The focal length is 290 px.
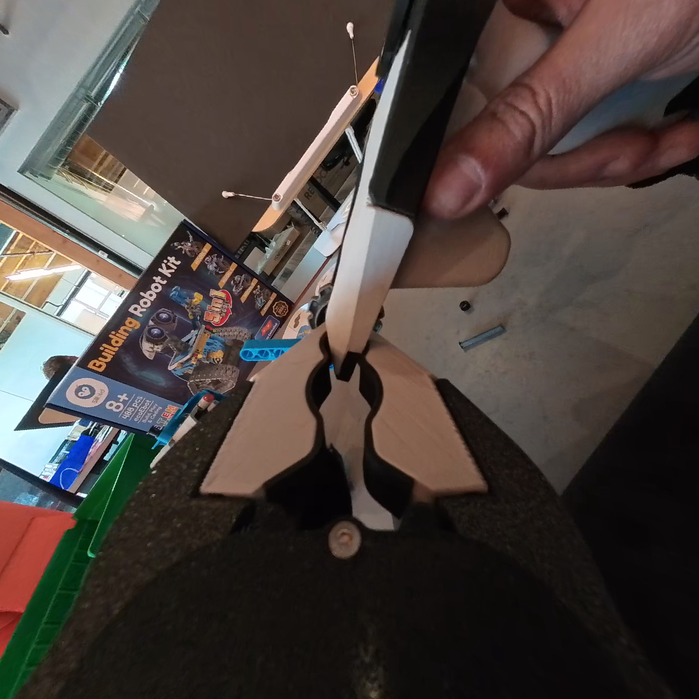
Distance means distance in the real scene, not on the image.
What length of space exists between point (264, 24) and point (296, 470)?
62.7cm

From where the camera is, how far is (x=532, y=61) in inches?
3.44

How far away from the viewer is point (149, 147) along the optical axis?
465 mm

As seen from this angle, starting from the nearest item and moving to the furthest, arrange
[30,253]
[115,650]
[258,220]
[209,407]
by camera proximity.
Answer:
[115,650]
[209,407]
[258,220]
[30,253]

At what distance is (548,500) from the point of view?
0.062 meters

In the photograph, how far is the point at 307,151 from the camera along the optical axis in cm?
45.2

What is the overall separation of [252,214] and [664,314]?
0.516m

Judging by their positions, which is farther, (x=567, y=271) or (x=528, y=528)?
(x=567, y=271)

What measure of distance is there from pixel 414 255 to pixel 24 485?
52.31 inches

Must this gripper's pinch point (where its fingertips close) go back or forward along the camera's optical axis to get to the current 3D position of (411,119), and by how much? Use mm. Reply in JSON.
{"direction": "back", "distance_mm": 83}

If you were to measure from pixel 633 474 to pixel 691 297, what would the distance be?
9.5cm

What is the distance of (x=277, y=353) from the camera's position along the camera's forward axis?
0.482 ft

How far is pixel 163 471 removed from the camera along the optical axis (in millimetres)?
67

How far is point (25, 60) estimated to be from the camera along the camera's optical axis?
2.472 meters

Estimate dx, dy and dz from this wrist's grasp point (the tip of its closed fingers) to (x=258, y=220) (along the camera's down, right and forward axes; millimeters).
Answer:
(-204, -154, 343)

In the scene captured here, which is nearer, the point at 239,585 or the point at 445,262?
the point at 239,585

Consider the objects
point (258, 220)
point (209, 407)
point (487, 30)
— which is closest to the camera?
point (487, 30)

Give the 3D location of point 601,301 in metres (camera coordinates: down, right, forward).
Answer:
(-0.027, 0.142, 0.166)

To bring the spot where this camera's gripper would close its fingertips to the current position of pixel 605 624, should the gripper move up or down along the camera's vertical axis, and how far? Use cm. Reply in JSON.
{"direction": "down", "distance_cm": 5.7}

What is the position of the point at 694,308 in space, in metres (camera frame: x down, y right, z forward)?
(-0.019, 0.158, 0.134)

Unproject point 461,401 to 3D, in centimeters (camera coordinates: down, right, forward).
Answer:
(1.5, 3.3, 8.7)

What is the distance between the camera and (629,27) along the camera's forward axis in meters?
0.068

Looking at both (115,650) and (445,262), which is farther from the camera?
(445,262)

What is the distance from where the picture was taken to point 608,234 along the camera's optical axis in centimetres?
18.3

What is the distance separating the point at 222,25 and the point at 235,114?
4.39 inches

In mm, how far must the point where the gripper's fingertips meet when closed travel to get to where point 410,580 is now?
118

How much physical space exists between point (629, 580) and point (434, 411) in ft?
0.293
